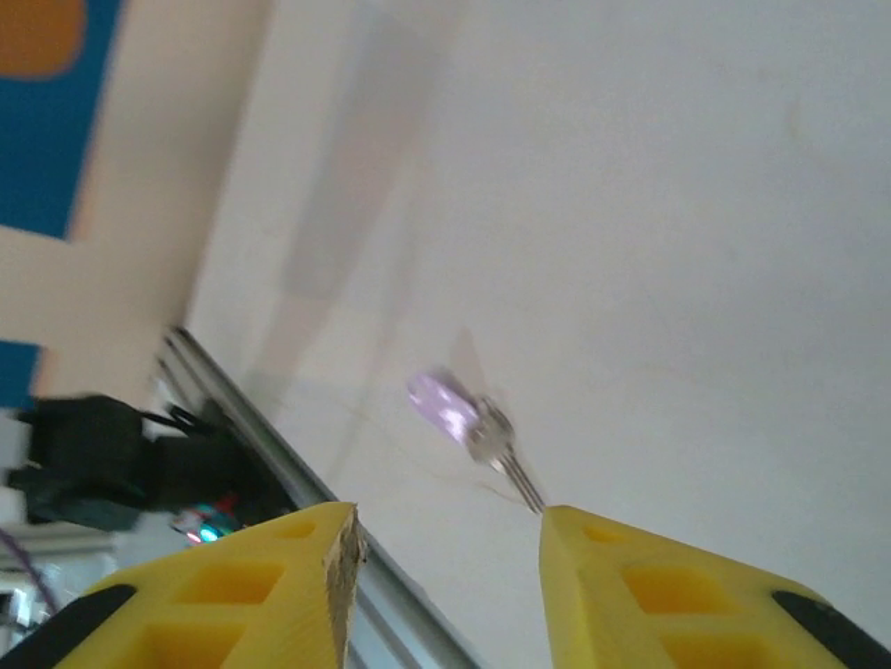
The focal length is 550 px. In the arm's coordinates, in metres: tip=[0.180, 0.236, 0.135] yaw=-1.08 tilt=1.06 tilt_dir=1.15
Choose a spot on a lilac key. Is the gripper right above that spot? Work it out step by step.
Lilac key: at (440, 397)
Where the gripper would land: (735, 516)
Offset right in the picture ≈ -0.140 m
Offset up in the picture ≈ 0.056 m
Picture right, in the arm's axes = (cos(yaw), sin(yaw)) = (cos(-1.08), sin(-1.08)) = (0.471, -0.882)
Picture up, in the arm's axes = (-sin(yaw), cos(yaw)) = (0.882, 0.471)
Move = offset right × picture right + offset up × picture up = -0.140 × (0.471, -0.882) + 0.056 × (0.882, 0.471) = (-0.017, 0.150) m
Target = tip + move = (0.180, 0.236) + (-0.017, 0.150) = (0.163, 0.386) m
Length of the move = √((-0.017)² + 0.150²) = 0.151 m
Lined up (within 0.02 m)? 0.151 ≥ 0.02, so no
